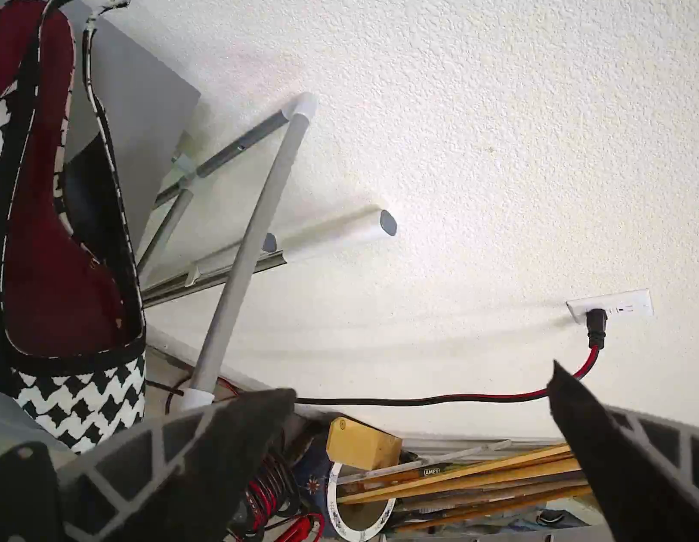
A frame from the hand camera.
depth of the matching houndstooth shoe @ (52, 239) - 21.9 centimeters
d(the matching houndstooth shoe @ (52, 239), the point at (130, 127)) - 11.4 centimeters
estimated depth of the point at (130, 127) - 29.7 centimeters
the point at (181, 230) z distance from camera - 64.1 centimeters
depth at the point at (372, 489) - 140.8 centimeters
